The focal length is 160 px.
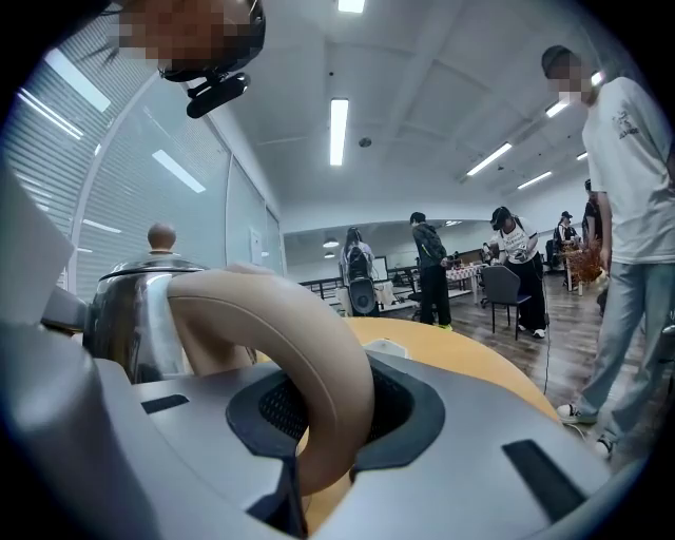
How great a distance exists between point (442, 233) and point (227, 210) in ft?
20.828

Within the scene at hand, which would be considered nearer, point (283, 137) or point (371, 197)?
point (283, 137)

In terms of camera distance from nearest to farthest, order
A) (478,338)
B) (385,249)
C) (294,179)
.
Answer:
(478,338) → (294,179) → (385,249)

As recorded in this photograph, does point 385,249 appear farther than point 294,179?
Yes

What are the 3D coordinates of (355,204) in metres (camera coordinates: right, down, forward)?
(0.412, -1.636, 3.697)

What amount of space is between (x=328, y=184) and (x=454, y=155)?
3.336m

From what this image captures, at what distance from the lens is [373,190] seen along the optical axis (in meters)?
3.758

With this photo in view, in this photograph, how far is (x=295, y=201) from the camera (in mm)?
3530

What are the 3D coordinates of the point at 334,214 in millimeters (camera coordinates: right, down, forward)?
(-98, -1333, 3628)

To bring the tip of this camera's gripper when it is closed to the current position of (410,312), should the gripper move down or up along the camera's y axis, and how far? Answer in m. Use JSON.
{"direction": "down", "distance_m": 0.811}

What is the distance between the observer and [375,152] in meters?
3.101

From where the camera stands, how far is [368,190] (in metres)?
3.743

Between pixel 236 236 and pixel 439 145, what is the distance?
4.454 m

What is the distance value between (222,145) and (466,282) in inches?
219.17

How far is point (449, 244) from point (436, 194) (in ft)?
6.993

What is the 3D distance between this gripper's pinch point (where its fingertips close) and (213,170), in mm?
1659

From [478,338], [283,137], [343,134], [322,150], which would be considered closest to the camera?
[478,338]

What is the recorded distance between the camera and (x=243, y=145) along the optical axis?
1.494m

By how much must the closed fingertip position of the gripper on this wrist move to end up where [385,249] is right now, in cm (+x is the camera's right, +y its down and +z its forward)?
(178.9, -88.8, 584.3)

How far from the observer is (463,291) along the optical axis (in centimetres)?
363.0

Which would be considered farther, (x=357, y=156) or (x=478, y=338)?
(x=357, y=156)

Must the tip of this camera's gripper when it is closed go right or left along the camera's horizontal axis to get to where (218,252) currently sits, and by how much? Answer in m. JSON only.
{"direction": "left", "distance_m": 0.961}

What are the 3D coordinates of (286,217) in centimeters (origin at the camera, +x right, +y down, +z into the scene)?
(-121.7, -123.5, 348.0)

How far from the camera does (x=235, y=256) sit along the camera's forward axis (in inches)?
54.13

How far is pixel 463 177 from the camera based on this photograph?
3.633 metres

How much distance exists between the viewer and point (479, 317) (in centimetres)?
191.5

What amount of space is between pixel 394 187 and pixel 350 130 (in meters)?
1.887
